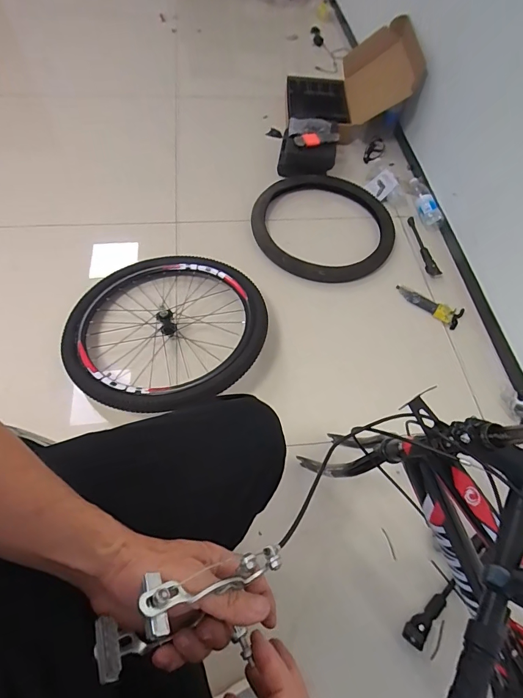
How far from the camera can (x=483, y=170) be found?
1148 millimetres

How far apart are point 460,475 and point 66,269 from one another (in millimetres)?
1529

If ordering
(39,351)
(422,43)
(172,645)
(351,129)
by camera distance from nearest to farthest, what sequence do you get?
(172,645)
(422,43)
(351,129)
(39,351)

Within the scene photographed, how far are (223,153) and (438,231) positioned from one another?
0.954 m

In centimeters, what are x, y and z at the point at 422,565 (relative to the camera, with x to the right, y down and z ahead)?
(33.8, 45.4, 82.9)

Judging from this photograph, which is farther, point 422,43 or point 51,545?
point 422,43

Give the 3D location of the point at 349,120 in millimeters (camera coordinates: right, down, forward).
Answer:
(331, -863, 1480)

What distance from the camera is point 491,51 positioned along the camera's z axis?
1077mm

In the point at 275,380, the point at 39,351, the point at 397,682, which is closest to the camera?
the point at 397,682

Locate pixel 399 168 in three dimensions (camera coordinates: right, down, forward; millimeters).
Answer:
(508, -665, 1446)

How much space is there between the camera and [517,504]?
41.1cm

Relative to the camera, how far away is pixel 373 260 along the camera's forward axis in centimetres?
122.5

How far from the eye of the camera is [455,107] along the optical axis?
4.032 ft

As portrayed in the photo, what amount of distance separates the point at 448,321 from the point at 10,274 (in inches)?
61.39

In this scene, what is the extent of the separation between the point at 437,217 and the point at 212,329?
0.838 metres

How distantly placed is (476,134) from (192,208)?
126.9cm

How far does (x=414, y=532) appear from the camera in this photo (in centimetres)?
85.4

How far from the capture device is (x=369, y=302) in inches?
47.03

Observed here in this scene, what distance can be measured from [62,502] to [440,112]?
5.011ft

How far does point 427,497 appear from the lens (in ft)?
1.890

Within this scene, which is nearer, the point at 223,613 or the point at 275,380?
the point at 223,613

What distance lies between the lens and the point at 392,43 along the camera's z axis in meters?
1.316

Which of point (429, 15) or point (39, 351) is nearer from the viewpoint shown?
point (429, 15)
